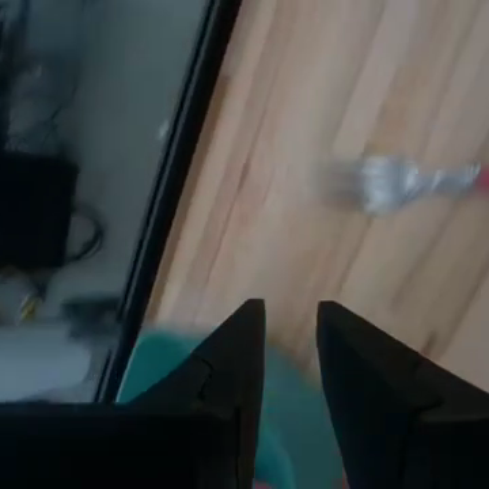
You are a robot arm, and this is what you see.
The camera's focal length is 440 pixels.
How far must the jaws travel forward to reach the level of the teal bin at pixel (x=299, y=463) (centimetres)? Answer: ~7.2 centimetres
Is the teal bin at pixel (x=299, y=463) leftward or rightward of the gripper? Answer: right
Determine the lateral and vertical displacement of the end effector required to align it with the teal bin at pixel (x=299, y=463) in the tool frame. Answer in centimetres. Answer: 1.0 centimetres to the right; 12.0 centimetres down
